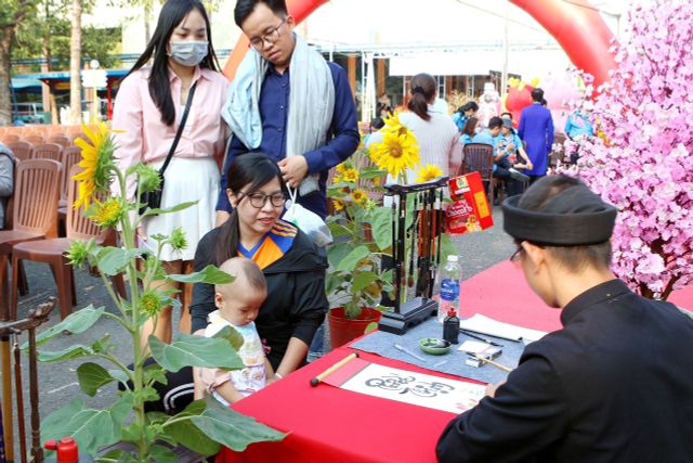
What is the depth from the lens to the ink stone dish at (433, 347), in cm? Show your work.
Opposite edges: (419, 346), (450, 346)
Actual size across the line of sight ≈ 9.2 cm
Size in pixels = 450 - 419 = 31 px
Focal length ≈ 730 px
Depth = focal length * actual size / size in pixels = 730 * 9.2 / 31 = 216.6 cm
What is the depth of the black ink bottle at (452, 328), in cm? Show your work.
Opposite edges: (451, 307), (451, 344)
Actual size across the line of sight ≈ 11.2 cm
Size in pixels = 344 - 307 = 37 px
Depth = focal length * actual size / size in pixels = 730 * 11.2 / 37 = 221.0 cm
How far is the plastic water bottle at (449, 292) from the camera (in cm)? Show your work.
Opposite edges: (447, 256), (442, 322)
Actual size across the line of sight ≈ 23.3 cm
Size in pixels = sqrt((447 - 442)^2 + (322 - 256)^2) = 66 px
Depth = focal length * actual size / size in pixels = 730 * 23.3 / 66 = 257.7 cm
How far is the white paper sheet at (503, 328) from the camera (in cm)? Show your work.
Opposite edges: (462, 319), (537, 339)
Actual size across the line of sight ≈ 25.3 cm
Size in pixels = sqrt((537 - 462)^2 + (339 - 319)^2) = 78 px
Depth = focal length * actual size / size in pixels = 730 * 25.3 / 78 = 236.8 cm
